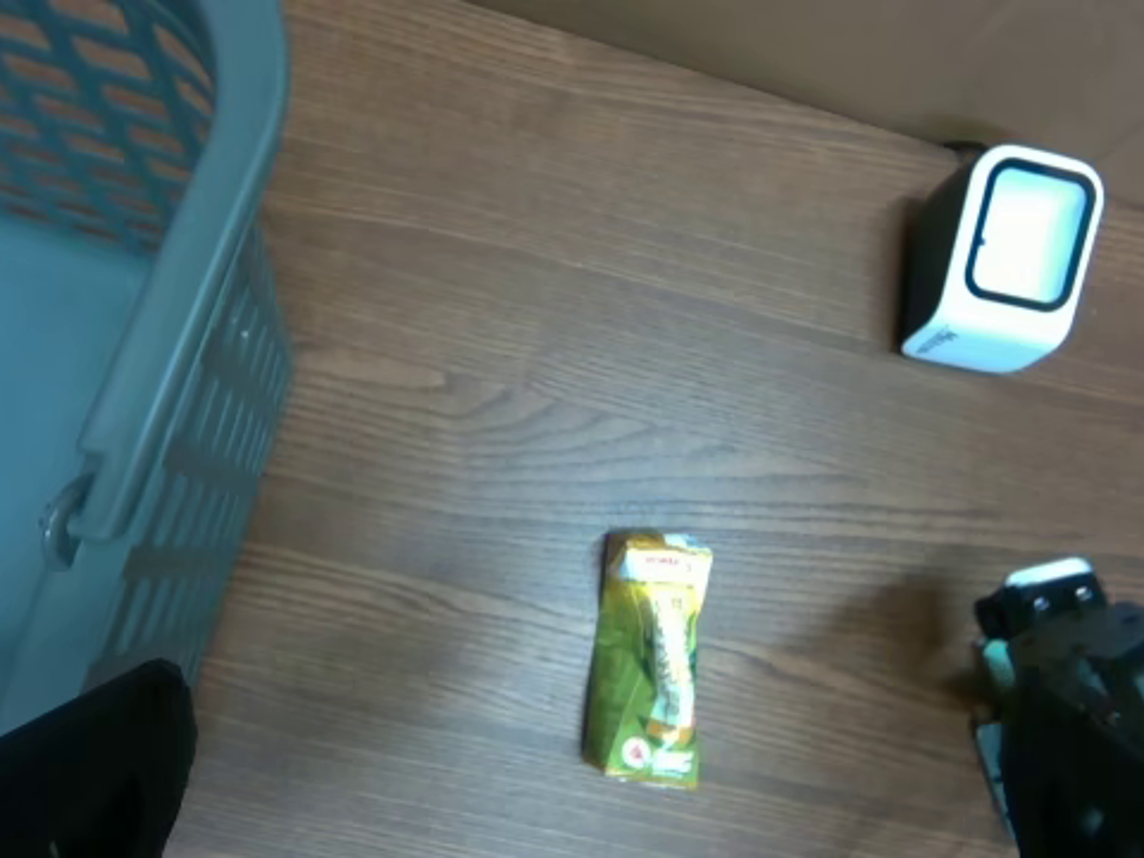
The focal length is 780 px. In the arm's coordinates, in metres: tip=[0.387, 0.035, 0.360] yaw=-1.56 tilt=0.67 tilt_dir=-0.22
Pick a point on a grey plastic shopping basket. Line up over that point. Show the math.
Grey plastic shopping basket: at (53, 358)
Spot straight below the gripper: (463, 608)
Gap right in the image ≈ -0.231 m
Gap up in the image ≈ 0.132 m
Image right, in the arm's axes = (cos(yaw), sin(yaw)) = (cos(-1.56), sin(-1.56)) = (0.011, -1.000)
Image up, in the arm's axes = (-sin(yaw), cos(yaw)) = (1.000, 0.011)
Move = gap right × image right + gap up × image up = -0.231 × (0.011, -1.000) + 0.132 × (1.000, 0.011) = (0.129, 0.232) m
Goal = tip + move = (0.387, 0.035) + (0.129, 0.232) = (0.516, 0.267) m
Length of the move = √(0.129² + 0.232²) = 0.265 m
Lined up to begin with (within 0.02 m)? 0.265 ≥ 0.02, so no
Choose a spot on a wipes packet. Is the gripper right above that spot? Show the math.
Wipes packet: at (642, 701)
Spot straight below the gripper: (463, 608)
Gap right in the image ≈ 0.095 m
Gap up in the image ≈ -0.047 m
Image right, in the arm's axes = (cos(yaw), sin(yaw)) = (cos(-1.56), sin(-1.56)) = (0.011, -1.000)
Image up, in the arm's axes = (-sin(yaw), cos(yaw)) = (1.000, 0.011)
Move = gap right × image right + gap up × image up = 0.095 × (0.011, -1.000) + (-0.047) × (1.000, 0.011) = (-0.046, -0.096) m
Goal = tip + move = (0.387, 0.035) + (-0.046, -0.096) = (0.341, -0.061) m
Length of the move = √((-0.046)² + (-0.096)²) = 0.106 m
Lined up (within 0.02 m)? 0.106 ≥ 0.02, so no
